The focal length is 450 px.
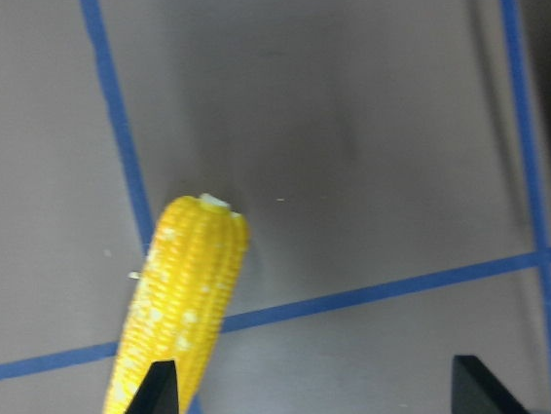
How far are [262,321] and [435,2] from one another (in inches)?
8.70

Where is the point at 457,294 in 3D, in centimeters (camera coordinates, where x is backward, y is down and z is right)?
(-29.5, 5.7, 11.9)

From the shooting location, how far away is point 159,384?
12.8 centimetres

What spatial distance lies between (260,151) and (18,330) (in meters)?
0.18

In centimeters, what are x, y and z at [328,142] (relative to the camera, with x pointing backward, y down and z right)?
(-27.4, -3.9, 3.2)

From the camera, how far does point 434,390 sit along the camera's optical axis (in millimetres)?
303

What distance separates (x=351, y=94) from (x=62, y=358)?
23.9 cm

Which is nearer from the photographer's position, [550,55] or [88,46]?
[88,46]

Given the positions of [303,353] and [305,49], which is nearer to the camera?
[305,49]

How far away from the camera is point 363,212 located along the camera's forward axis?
0.925 ft

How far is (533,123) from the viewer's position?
0.28m

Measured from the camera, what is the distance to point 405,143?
278 millimetres

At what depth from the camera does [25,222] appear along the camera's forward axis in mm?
264

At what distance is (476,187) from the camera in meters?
0.29

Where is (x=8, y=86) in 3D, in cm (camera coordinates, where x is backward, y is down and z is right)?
(-25.2, -6.8, -15.0)

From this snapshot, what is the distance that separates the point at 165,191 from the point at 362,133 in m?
0.12

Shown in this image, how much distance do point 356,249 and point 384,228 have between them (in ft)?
0.07

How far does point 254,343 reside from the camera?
28.8 centimetres

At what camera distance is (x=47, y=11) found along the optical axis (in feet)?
0.81

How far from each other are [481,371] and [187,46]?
21.9cm

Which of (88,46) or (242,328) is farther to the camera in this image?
(242,328)
